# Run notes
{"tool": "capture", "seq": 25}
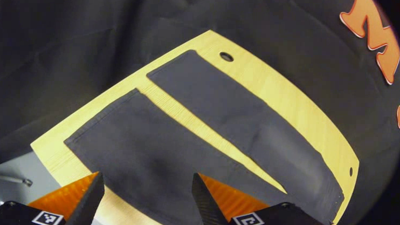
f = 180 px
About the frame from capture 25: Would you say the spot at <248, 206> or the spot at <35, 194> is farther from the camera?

The spot at <35, 194>

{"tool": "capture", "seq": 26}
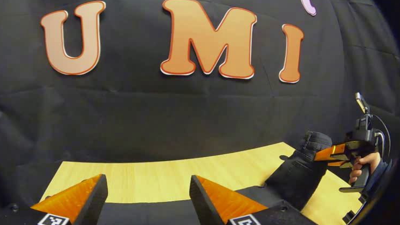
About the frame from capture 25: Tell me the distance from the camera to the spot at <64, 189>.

8.2 centimeters

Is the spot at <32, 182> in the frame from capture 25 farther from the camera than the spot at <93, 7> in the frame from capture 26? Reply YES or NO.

YES

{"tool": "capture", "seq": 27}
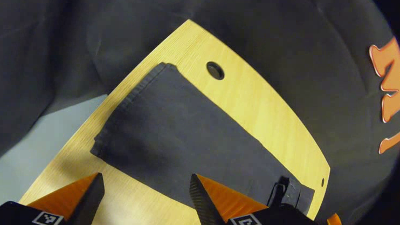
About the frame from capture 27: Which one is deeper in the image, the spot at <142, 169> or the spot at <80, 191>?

The spot at <142, 169>

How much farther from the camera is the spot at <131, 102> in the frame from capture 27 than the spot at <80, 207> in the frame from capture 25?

17.2 centimeters

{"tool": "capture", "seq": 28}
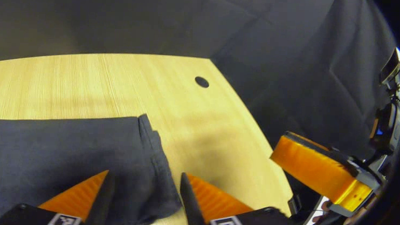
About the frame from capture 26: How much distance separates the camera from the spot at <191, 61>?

59.6 centimeters

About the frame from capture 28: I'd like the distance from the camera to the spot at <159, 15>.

37.3 centimeters

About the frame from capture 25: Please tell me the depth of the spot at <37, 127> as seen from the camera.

58.9 centimeters

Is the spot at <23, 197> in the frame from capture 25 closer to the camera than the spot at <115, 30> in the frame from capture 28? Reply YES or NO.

NO

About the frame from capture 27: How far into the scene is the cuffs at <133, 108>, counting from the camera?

24.0 centimeters

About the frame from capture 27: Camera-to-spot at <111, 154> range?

20.1 centimeters

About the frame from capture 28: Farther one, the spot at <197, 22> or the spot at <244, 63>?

The spot at <244, 63>

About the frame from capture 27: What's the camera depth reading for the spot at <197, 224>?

23.7 centimeters

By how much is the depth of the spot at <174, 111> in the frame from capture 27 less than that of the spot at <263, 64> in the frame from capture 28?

46.1 centimeters

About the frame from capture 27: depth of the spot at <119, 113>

22.4 centimeters

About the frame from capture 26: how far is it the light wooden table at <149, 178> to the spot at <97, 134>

29.4 centimeters

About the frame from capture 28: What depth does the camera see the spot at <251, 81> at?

85.3 centimeters

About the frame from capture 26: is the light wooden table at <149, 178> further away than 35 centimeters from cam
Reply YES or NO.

YES

